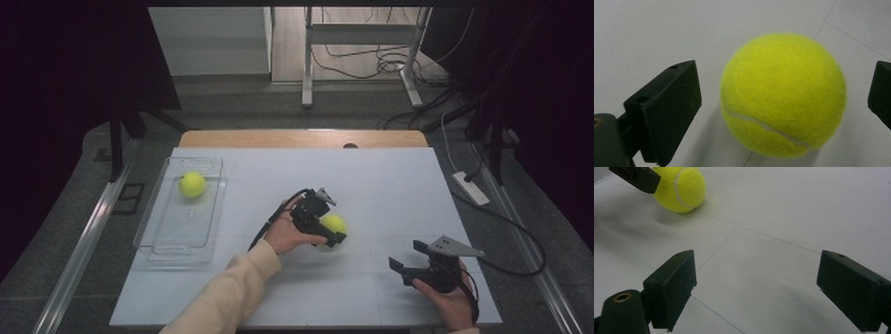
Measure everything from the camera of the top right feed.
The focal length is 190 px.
Operator: Can I get the width of the ball at pixel <783, 95>? A rough figure will do.
Robot: Around 6 centimetres.
Operator: i need the depth for the ball at pixel <783, 95>
A rough figure will do.
Robot: Around 8 centimetres.
